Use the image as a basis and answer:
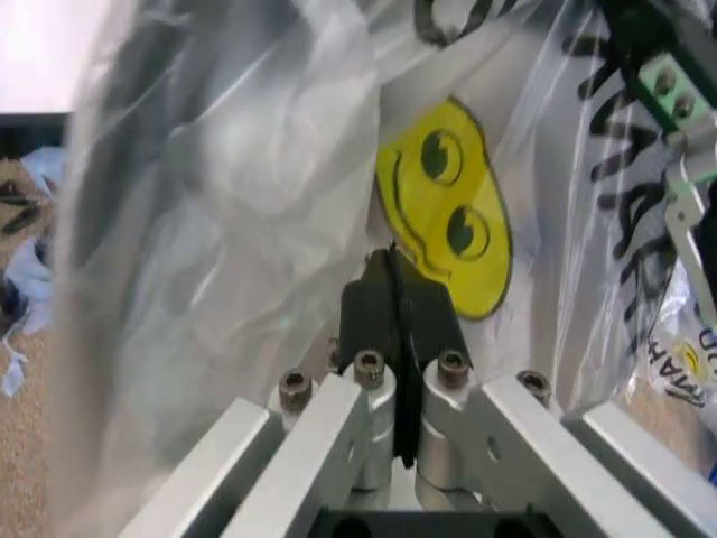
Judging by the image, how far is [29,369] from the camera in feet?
1.176

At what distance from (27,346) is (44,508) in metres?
0.118

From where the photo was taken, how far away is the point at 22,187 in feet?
1.275

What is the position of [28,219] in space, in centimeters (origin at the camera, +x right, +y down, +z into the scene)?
(-35.1, -4.0, 38.5)

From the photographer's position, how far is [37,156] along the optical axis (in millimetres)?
397

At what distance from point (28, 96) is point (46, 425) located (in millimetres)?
252

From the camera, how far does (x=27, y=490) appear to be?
0.338 metres

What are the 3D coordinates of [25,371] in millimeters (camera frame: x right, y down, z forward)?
(-329, 76, 357)

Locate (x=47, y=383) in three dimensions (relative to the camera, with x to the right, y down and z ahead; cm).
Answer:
(-31.2, 8.6, 36.2)

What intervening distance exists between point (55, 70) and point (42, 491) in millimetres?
311

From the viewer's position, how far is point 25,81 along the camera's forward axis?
0.362 meters

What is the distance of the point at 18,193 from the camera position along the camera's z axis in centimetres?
38.6

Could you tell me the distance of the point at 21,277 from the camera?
14.63 inches

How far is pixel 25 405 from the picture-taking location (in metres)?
0.351

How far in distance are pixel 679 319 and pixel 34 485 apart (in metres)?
0.895

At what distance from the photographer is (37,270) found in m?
0.379
